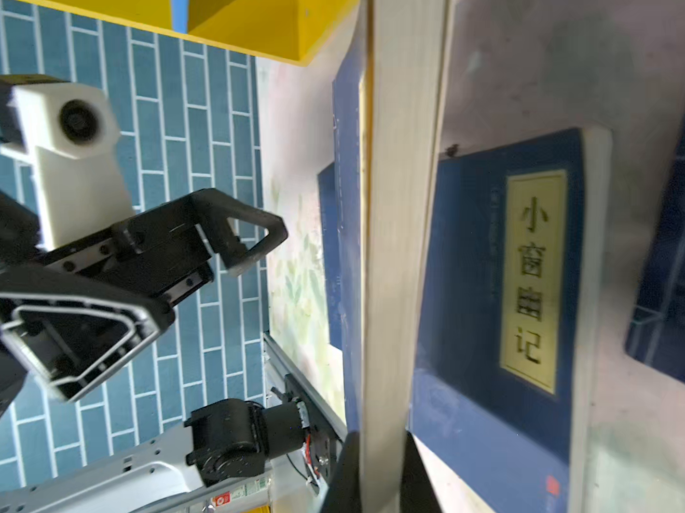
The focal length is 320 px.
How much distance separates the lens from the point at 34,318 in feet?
0.517

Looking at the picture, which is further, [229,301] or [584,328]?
[229,301]

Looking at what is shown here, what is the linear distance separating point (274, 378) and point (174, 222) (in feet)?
1.575

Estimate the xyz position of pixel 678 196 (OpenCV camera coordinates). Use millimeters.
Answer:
(113, -19, 99)

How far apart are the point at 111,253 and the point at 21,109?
0.081 metres

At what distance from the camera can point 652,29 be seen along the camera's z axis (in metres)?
0.105

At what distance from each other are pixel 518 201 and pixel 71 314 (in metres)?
0.212

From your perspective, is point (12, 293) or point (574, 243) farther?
point (12, 293)

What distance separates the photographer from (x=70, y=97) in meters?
0.191

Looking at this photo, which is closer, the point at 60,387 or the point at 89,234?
the point at 60,387

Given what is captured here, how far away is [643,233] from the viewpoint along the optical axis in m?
0.110

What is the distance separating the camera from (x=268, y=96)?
584 mm

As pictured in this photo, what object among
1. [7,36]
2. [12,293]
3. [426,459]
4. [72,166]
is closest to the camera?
[12,293]

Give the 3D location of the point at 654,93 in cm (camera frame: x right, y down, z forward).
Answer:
(11.0, -5.4, 10.5)

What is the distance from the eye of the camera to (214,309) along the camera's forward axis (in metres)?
0.708

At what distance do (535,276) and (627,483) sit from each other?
0.084 m

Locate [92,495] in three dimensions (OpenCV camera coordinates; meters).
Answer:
(-0.249, 0.223, 0.350)

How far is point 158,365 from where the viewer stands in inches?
26.50

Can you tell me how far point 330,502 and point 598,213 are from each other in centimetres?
13.3

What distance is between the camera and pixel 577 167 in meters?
0.120

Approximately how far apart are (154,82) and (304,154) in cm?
39.5

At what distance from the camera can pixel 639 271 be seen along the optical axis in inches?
4.39

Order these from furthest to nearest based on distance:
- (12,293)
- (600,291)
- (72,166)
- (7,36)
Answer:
(7,36) > (72,166) > (12,293) > (600,291)
